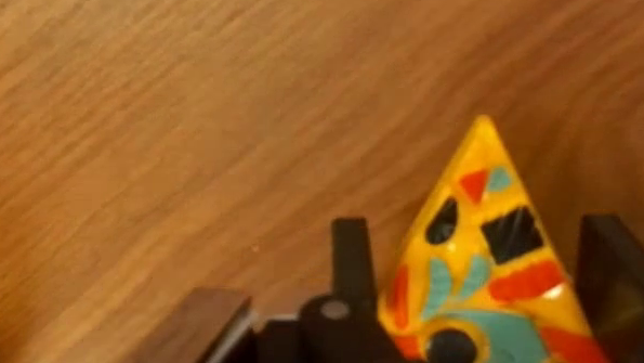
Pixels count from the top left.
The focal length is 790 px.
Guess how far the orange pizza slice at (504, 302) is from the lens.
Approximately 6.1 inches

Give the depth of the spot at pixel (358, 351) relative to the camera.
Approximately 4.4 inches

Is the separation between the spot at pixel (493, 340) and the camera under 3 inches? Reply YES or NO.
NO

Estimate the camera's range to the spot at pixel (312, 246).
Approximately 8.2 inches

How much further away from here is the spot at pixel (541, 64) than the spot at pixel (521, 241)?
Approximately 1.1 inches

